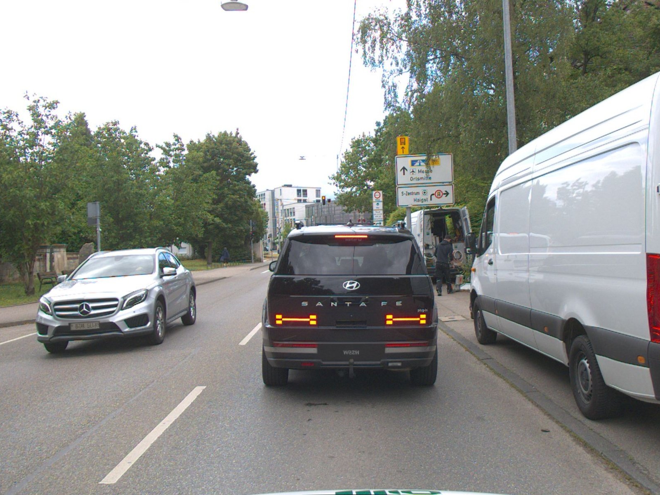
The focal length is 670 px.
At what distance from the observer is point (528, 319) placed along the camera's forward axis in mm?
7284

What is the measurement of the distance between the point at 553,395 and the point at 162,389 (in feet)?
13.4

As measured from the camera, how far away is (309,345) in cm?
648

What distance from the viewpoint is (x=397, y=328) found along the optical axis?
6.42 meters

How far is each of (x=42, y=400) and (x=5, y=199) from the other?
687 inches

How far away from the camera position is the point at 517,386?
718 centimetres

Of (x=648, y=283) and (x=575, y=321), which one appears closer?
(x=648, y=283)

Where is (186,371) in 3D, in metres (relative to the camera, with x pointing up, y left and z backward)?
(-1.44, 1.74, -8.16)

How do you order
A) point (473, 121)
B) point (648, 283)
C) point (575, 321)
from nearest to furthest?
point (648, 283) → point (575, 321) → point (473, 121)

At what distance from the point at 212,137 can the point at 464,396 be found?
56.3 meters

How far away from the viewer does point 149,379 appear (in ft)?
25.4

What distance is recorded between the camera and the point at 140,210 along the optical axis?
32.5 metres

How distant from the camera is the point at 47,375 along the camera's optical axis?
8.68 meters

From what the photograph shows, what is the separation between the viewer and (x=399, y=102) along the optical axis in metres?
23.7

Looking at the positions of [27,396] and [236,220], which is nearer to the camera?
[27,396]

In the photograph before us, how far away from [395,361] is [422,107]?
69.0 ft

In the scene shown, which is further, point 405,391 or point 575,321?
point 405,391

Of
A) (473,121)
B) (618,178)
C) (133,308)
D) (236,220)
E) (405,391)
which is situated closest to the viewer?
(618,178)

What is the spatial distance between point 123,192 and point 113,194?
93 cm

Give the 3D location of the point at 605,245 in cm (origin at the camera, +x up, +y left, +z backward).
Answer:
(2, -218, -521)

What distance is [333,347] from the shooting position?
6.50m

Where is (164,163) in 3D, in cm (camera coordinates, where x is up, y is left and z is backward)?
(392, 809, -3297)

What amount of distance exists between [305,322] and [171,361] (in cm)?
328
